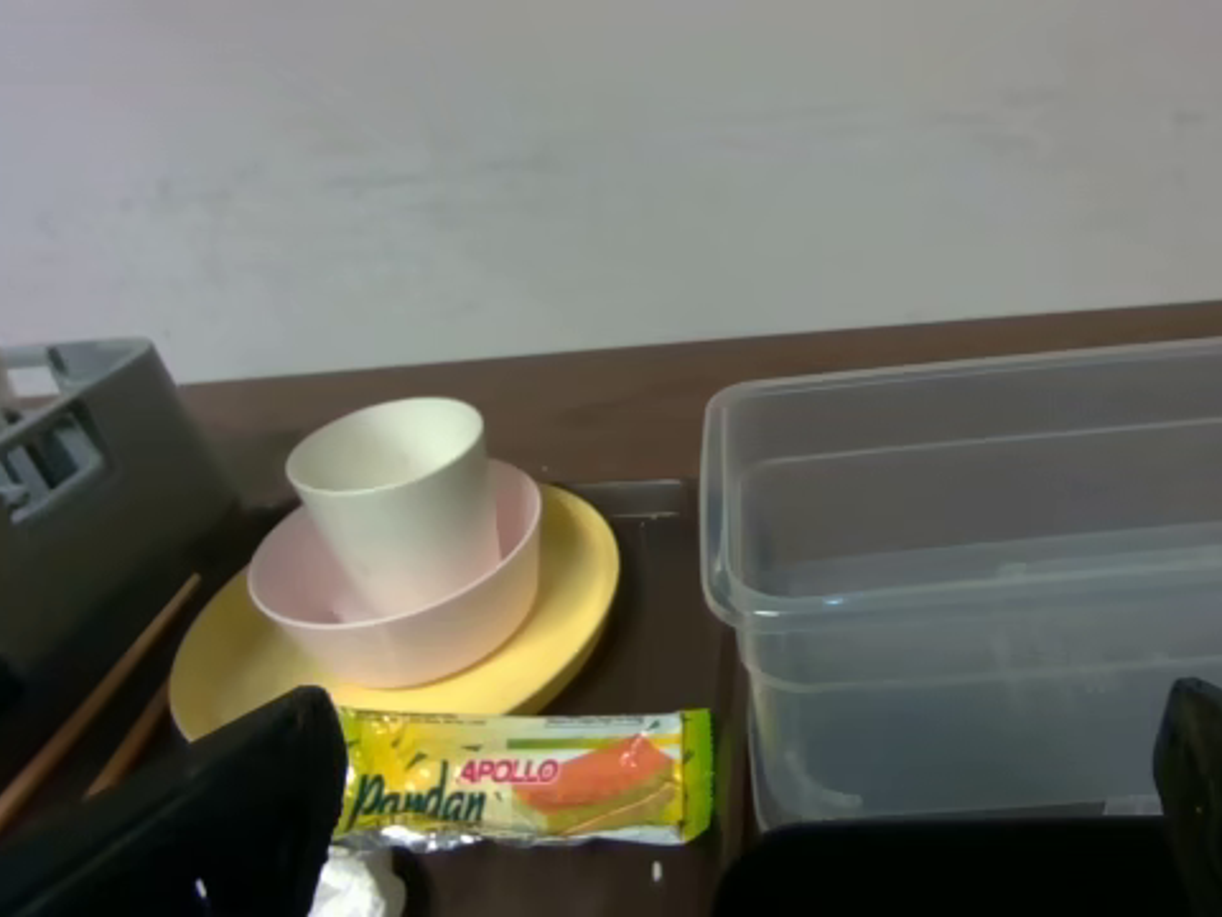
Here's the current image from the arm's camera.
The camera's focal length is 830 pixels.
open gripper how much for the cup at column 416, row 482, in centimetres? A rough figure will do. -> approx. 7 centimetres
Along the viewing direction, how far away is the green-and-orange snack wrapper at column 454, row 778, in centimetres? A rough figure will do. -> approx. 27 centimetres
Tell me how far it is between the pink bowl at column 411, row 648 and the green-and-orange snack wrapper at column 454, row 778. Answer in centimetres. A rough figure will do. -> approx. 6 centimetres
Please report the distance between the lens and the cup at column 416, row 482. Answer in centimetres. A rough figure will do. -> approx. 30 centimetres
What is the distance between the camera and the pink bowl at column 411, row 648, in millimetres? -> approx. 313 millimetres
